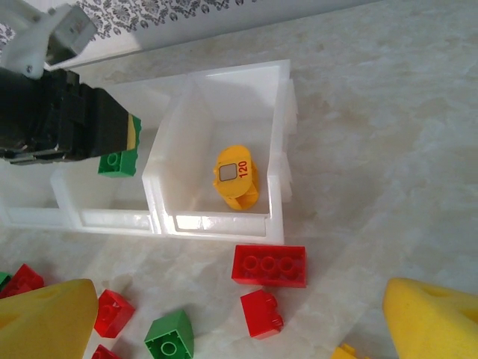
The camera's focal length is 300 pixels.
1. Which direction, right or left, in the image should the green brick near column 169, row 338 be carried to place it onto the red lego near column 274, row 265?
right
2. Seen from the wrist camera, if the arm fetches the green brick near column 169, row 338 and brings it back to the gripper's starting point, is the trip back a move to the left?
no
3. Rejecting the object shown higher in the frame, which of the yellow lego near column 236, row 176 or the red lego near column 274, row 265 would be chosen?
the red lego
